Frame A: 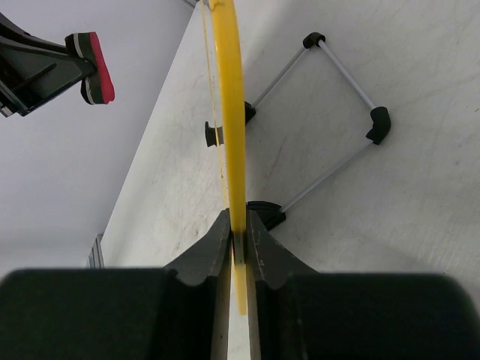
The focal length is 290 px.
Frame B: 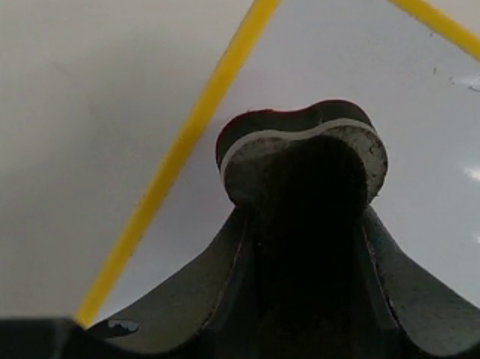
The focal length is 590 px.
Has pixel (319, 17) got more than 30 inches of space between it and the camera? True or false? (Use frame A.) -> false
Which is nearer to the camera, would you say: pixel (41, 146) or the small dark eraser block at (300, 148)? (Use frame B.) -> the small dark eraser block at (300, 148)
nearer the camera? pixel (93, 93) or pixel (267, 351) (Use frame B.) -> pixel (267, 351)
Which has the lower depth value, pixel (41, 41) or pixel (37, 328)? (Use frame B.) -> pixel (37, 328)
